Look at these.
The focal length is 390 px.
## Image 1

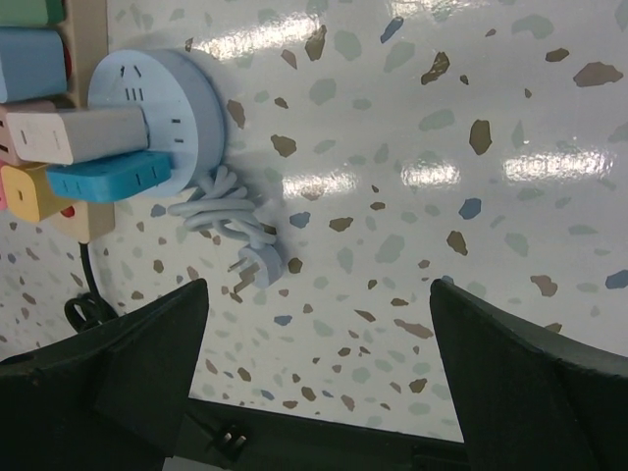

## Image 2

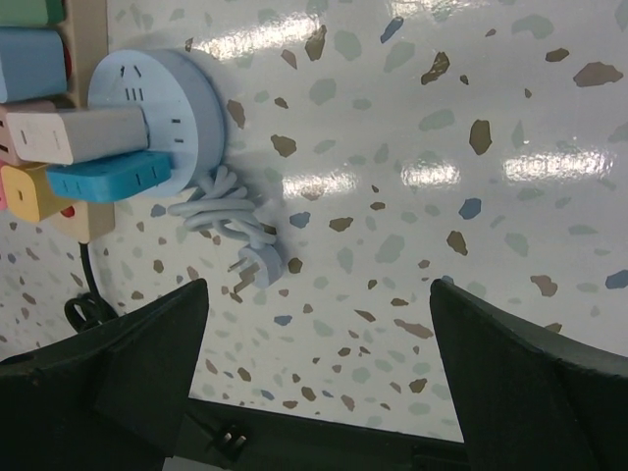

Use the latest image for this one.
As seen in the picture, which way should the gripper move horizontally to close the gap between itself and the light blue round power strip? Left
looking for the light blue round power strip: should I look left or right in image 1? Left
